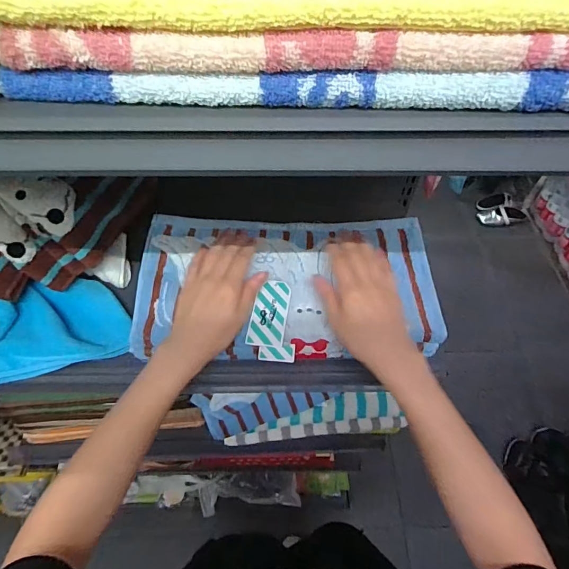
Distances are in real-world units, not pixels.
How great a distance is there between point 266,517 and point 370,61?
47.29 inches

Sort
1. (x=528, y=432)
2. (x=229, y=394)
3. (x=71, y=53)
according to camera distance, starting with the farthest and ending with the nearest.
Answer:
(x=528, y=432)
(x=229, y=394)
(x=71, y=53)

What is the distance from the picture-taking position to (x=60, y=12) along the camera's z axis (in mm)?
177

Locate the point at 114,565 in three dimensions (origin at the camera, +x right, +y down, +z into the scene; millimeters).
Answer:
(-443, 733, 1038)

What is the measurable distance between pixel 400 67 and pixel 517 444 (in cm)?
148.7

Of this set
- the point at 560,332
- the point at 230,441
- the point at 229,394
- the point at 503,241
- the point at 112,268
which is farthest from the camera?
the point at 503,241

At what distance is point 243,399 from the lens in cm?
65.4

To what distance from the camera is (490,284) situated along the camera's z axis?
1.84 m

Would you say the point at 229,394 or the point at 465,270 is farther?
the point at 465,270

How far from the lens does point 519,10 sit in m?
0.18

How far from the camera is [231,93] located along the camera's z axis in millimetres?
203

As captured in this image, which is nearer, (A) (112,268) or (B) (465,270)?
(A) (112,268)

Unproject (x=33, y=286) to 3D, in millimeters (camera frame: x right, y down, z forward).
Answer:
(-302, 2, 479)

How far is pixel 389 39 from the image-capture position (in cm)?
18.5

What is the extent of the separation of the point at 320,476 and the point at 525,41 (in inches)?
45.72

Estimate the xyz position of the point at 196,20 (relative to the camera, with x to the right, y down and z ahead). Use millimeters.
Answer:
(-40, -119, 180)

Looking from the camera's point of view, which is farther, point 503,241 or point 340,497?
point 503,241

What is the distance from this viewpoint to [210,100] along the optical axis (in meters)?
0.20

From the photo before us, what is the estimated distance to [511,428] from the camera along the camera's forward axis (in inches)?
57.73

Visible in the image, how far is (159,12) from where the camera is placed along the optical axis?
177 millimetres

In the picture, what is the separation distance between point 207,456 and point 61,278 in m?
0.59

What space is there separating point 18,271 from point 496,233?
2.05 m

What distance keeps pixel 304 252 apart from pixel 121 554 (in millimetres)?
1037
